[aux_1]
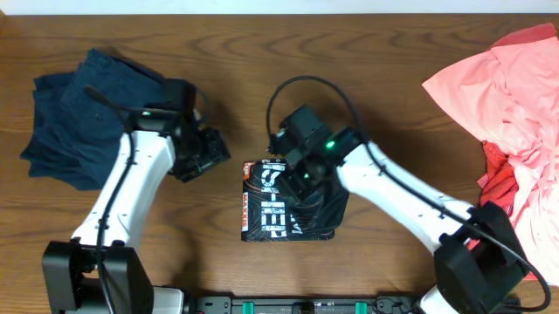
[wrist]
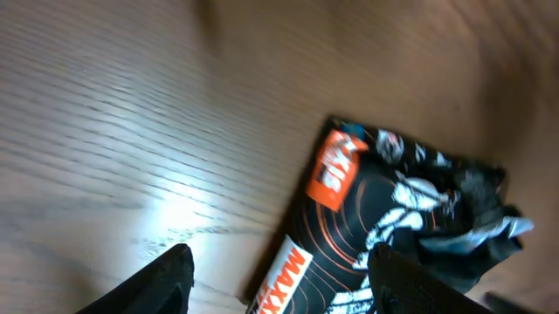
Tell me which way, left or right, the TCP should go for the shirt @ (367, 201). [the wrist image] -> Pretty sure it's right.
